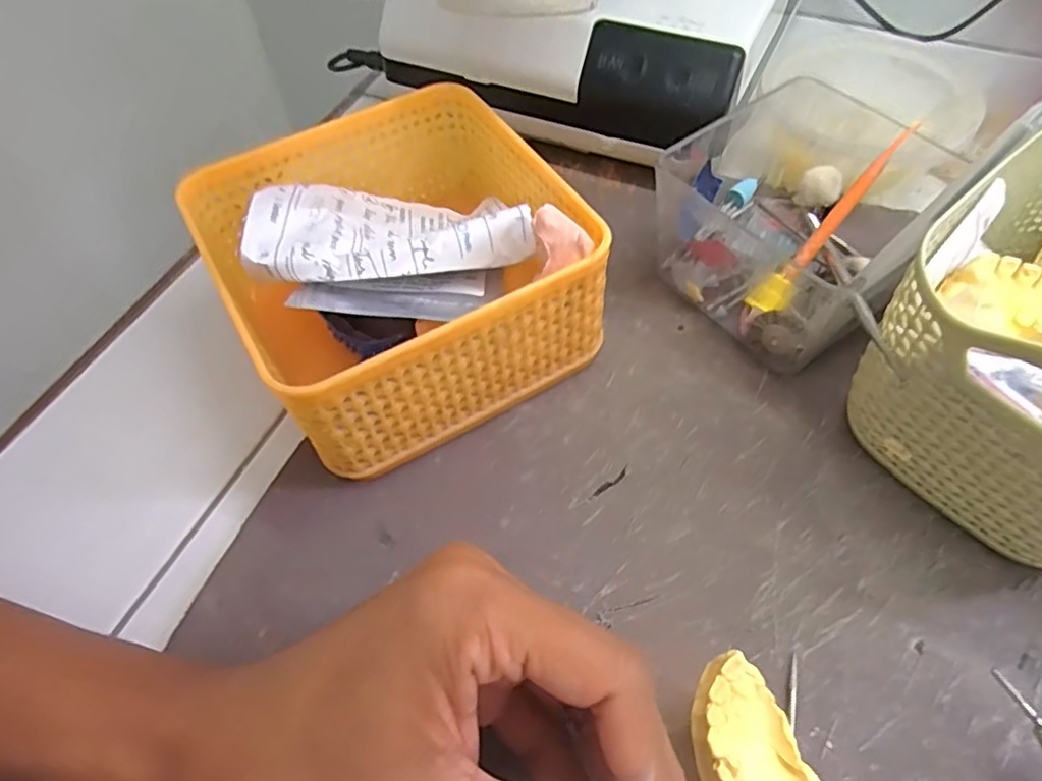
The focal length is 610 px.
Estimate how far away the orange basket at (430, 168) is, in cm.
25.4
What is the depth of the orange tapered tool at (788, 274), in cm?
24.8
